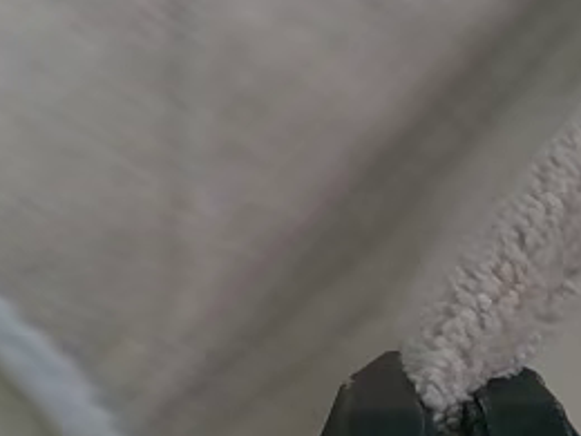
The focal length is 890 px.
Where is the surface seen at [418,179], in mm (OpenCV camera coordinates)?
(25, -7, 174)

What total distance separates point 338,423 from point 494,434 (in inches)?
0.52

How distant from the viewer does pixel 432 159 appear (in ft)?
0.577

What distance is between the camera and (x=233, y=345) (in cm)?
16.4

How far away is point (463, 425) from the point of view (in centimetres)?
7.7

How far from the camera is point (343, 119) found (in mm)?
183

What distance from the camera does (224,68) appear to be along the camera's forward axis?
0.633ft

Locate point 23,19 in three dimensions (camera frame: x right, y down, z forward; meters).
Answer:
(-0.060, -0.045, 0.208)

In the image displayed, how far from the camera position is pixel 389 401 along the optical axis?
76mm

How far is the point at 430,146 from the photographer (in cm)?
17.7

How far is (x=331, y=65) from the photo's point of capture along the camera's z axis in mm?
189

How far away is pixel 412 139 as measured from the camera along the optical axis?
0.178m

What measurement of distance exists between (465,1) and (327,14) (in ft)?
0.097

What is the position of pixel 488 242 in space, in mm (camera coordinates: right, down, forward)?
(19, 2, 82)
